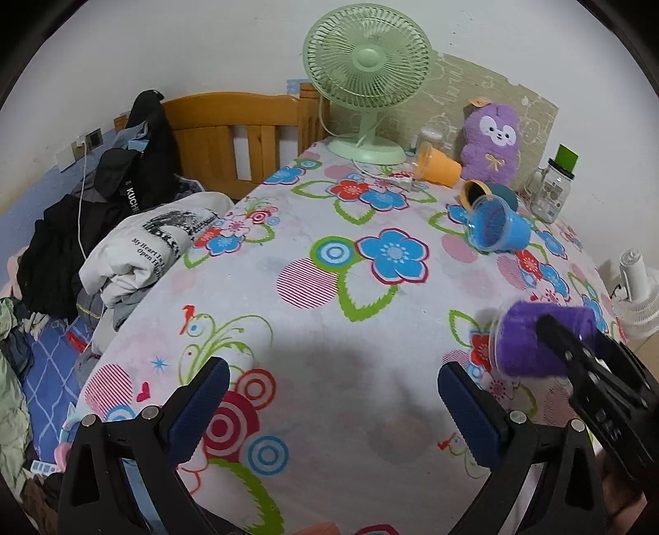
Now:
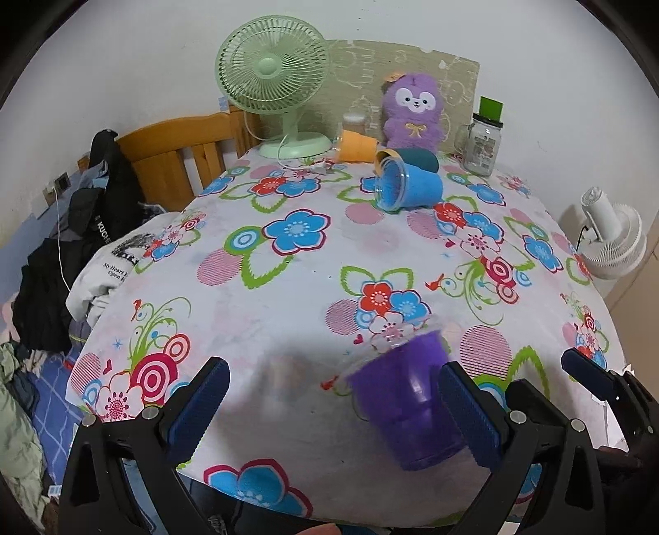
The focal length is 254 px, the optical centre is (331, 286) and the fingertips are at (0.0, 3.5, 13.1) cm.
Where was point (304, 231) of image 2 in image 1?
[403, 258]
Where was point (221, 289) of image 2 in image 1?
[314, 314]
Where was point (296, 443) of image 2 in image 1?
[413, 508]
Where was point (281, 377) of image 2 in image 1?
[397, 436]
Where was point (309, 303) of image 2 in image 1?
[424, 350]
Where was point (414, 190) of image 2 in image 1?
[511, 235]
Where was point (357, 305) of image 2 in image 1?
[468, 357]
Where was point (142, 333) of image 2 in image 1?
[198, 356]
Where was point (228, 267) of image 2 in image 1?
[319, 286]
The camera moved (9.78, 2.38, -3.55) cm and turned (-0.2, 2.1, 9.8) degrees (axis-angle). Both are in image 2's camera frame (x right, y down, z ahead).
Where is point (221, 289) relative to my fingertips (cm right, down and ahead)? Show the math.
Match in image 1: (314, 314)
Lens distortion: too large to triangulate
Depth by eye ≈ 24.9 cm
Right of the camera ≈ -11.6 cm
Down from the camera ≈ 0.2 cm
From the fingertips = (right, down, depth) - fingertips = (-11.6, 0.2, 24.9) - (0.0, 3.5, 13.1) = (-11.6, -3.3, 11.8) cm
If I closed now, would that point be between the fingertips? no
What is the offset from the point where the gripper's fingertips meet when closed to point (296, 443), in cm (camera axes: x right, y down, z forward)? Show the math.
Match in image 1: (413, 508)
Lens distortion: too large to triangulate
Depth by eye ≈ 15.2 cm
Right of the camera ≈ -2.5 cm
Down from the camera ≈ 11.0 cm
From the fingertips = (right, down, depth) - fingertips = (-2.5, 11.0, 15.2) - (0.0, 3.5, 13.1) = (-2.5, 7.5, 2.1) cm
If I closed now, would that point be between the fingertips? no
